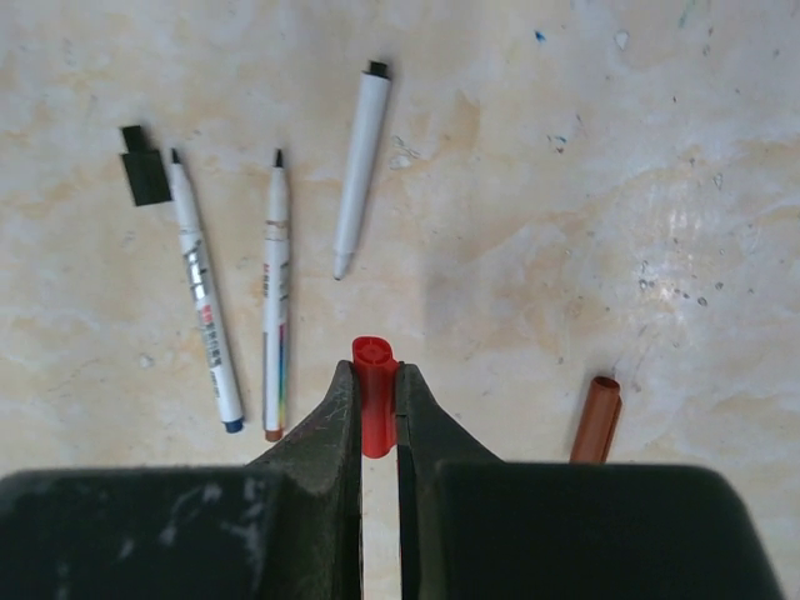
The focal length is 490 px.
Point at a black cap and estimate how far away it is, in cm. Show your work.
Location: (143, 163)
Edge pixels: (132, 126), (153, 203)
Span in the image = sqrt((153 - 132)^2 + (203 - 126)^2) = 80 px
Physical span: about 3.3 cm
Depth = focal length * physical span / span in the image = 490 * 3.3 / 80 = 20.2 cm
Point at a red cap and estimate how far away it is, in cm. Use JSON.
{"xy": [376, 365], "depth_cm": 13.6}
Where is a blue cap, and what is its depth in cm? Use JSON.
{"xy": [234, 425], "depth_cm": 24.0}
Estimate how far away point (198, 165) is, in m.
0.211
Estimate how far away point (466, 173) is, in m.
0.183
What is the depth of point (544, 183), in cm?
17.7
